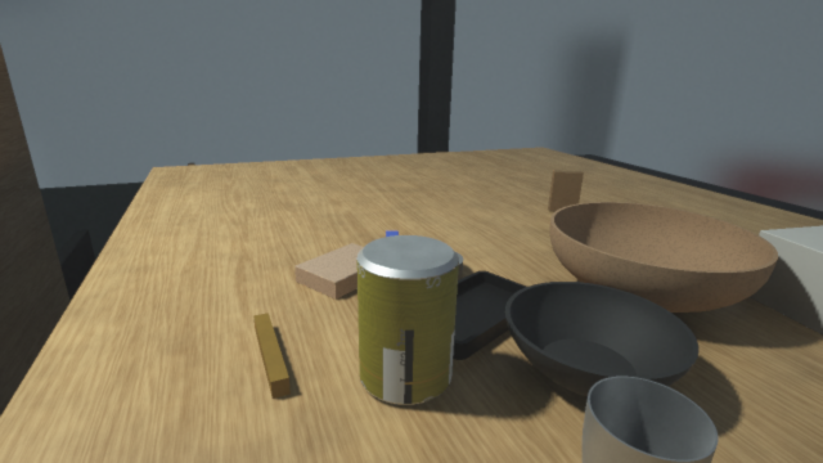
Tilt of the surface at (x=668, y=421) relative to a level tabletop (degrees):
87
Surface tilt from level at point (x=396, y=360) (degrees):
90
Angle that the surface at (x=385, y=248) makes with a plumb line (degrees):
90
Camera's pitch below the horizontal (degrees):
20
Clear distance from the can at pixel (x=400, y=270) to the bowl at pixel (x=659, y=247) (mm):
164
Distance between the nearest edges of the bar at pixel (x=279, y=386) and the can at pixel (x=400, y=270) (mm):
53
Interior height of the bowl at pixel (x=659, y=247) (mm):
71
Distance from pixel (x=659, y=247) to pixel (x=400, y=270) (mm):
420
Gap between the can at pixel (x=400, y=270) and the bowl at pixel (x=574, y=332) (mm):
44
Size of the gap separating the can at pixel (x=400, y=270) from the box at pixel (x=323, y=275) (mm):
109
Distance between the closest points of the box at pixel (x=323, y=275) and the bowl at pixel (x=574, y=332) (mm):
179
